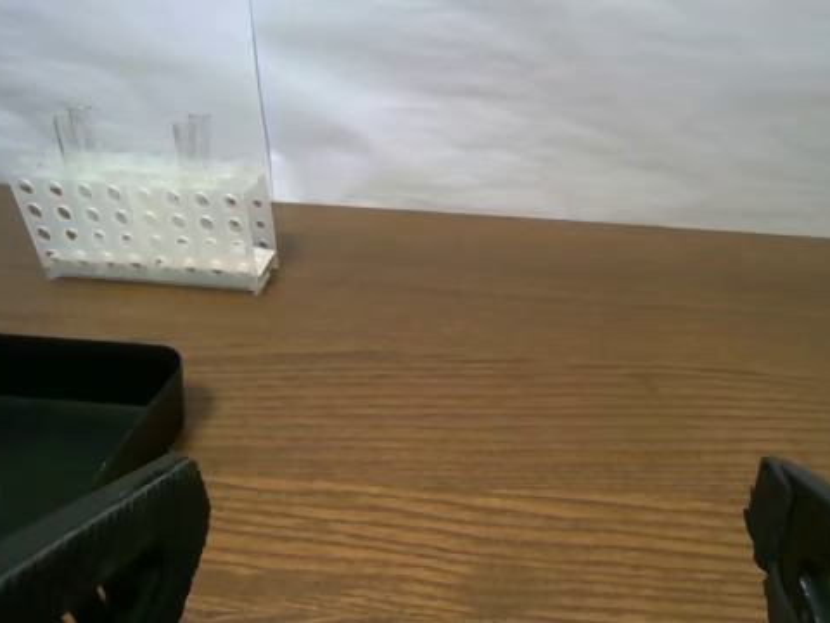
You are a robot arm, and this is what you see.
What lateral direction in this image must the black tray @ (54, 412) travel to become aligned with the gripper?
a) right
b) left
a
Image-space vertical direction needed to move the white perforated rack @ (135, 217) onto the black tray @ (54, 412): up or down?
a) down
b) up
a
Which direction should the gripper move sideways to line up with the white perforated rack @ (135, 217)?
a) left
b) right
a
